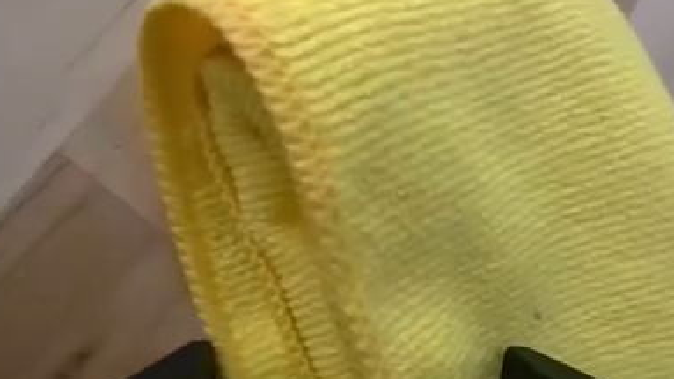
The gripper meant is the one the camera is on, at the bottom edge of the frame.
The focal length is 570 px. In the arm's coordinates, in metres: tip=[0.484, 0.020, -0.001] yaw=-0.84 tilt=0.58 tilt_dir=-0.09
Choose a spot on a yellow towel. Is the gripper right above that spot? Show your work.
Yellow towel: at (444, 191)
Going straight down, the gripper lands at: (370, 374)
Gap right in the picture ~ 0.006 m
Gap up in the picture ~ 0.034 m
Picture right, in the arm's axes = (cos(yaw), sin(yaw)) = (cos(-0.84), sin(-0.84)) = (0.667, -0.745)
Picture up, in the arm's axes = (-sin(yaw), cos(yaw)) = (0.745, 0.667)
Move = gap right * picture right + gap up * picture up = 0.006 * (0.667, -0.745) + 0.034 * (0.745, 0.667) = (0.029, 0.018) m
New position = tip + move = (0.484, 0.020) + (0.029, 0.018) = (0.513, 0.038) m
Length of the move = sqrt(0.029**2 + 0.018**2) = 0.034 m
Lined up (within 0.02 m)? 0.034 >= 0.02, so no
